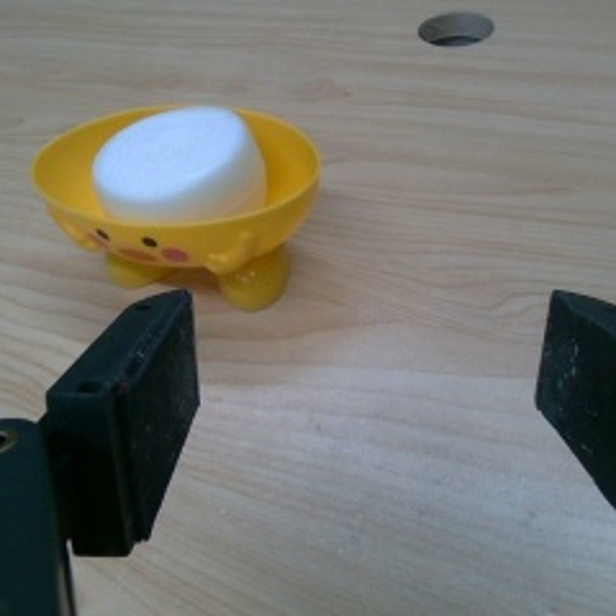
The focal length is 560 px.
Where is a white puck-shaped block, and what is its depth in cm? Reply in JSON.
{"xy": [178, 160], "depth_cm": 20.7}
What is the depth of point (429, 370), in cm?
20.9
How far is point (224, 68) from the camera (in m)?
0.383
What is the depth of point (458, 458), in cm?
18.6
